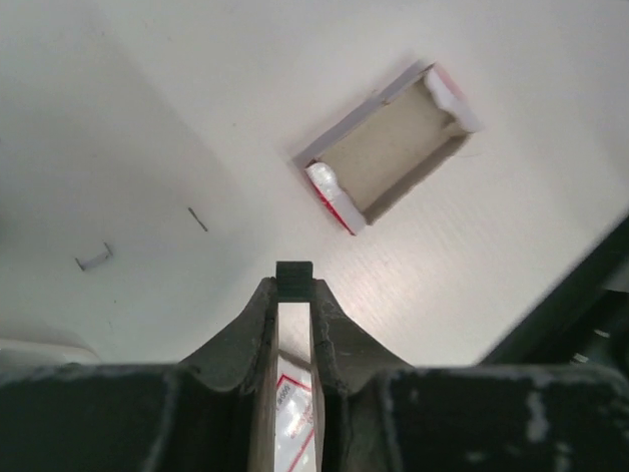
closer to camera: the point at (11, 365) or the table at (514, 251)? The point at (11, 365).
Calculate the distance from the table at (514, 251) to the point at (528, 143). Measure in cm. Approximately 5.5 cm.
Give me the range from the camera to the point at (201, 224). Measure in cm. 17.9 cm from the camera.
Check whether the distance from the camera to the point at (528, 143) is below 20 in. Yes.
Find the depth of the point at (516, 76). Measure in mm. About 218 mm from the camera.
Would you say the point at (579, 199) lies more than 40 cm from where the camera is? No.
